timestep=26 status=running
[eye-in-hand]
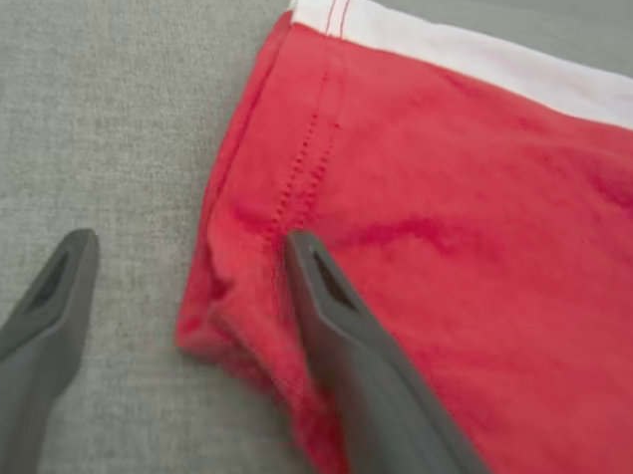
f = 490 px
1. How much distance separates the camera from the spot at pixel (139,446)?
79 mm.
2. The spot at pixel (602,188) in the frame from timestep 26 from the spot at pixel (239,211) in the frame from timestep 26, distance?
101 mm.
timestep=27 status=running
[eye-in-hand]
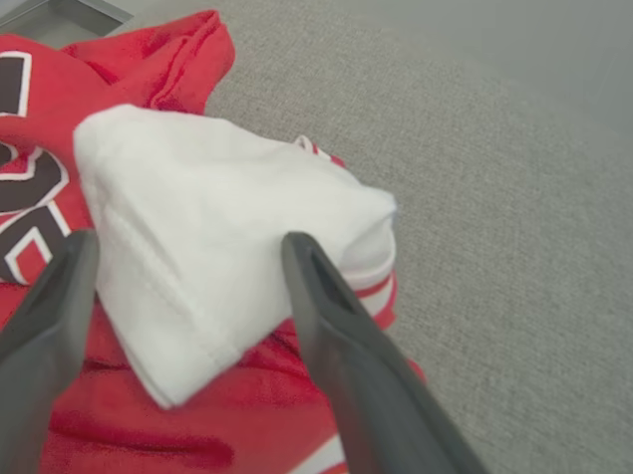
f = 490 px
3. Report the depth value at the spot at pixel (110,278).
113 mm.
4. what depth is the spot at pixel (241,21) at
294 mm.
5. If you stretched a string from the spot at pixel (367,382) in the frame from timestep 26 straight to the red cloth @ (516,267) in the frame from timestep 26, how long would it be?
64 mm.
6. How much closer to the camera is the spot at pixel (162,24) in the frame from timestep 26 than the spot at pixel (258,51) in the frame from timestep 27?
119 mm.
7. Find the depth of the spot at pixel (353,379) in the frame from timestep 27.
78 mm.
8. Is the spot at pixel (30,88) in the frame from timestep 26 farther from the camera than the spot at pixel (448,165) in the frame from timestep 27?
No.
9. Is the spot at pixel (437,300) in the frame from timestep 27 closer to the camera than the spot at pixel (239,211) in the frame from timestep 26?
No.
